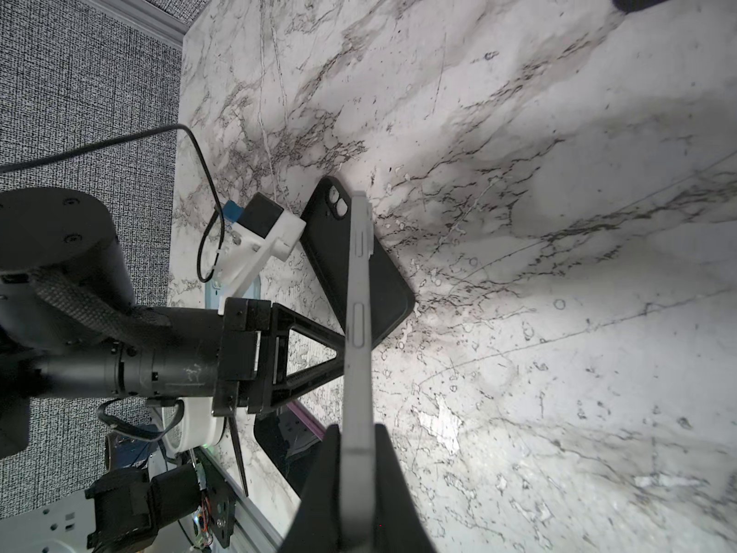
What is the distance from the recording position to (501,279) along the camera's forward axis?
0.640ft

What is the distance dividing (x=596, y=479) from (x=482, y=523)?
75 millimetres

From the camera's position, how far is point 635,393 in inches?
6.07

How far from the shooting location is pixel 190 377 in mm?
193

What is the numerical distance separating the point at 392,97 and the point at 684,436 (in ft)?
0.863

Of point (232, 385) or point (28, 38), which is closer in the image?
point (232, 385)

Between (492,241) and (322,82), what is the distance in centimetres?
24.0

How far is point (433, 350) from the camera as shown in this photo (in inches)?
8.88

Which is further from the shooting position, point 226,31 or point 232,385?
point 226,31

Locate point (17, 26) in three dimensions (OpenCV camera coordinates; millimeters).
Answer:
(-607, -404, 498)

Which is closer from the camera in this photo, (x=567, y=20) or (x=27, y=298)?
(x=27, y=298)

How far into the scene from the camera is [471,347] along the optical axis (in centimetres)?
20.7

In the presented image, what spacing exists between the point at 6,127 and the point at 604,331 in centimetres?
85.7

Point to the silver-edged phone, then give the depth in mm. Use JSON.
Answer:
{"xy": [358, 311], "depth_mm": 101}

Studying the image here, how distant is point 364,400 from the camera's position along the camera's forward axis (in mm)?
79

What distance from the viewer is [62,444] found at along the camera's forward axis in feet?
1.929

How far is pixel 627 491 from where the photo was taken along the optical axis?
6.15 inches

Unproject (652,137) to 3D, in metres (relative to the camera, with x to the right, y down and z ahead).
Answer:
(0.136, -0.063, 0.150)
